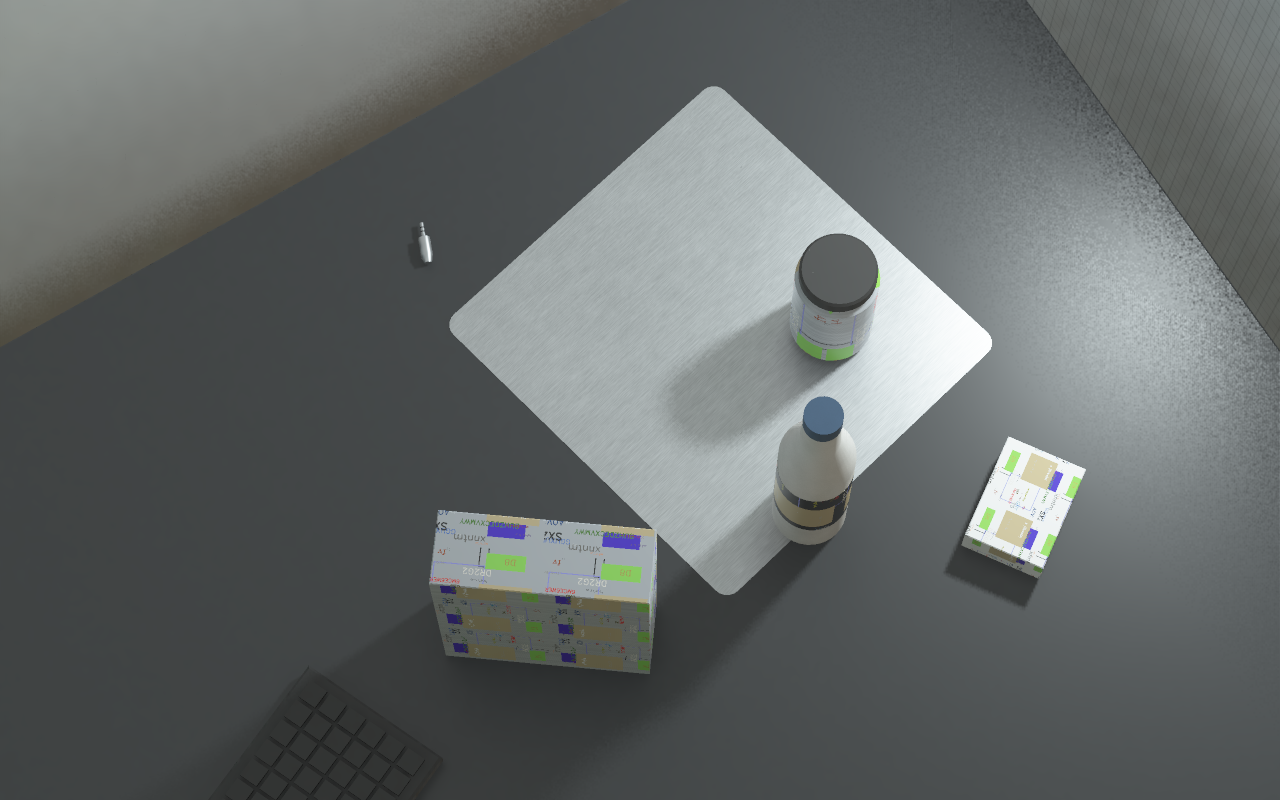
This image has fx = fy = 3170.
Q1. does the camera sit more than 1 m from the jar at <834, 297>
A1. yes

Q2. Where along the depth axis is the surface at <190, 427>, counting from the camera?
A2. 2.57 m

Q3. What's the z-distance of the box at <545, 591> from the camera?
A3. 2.31 m

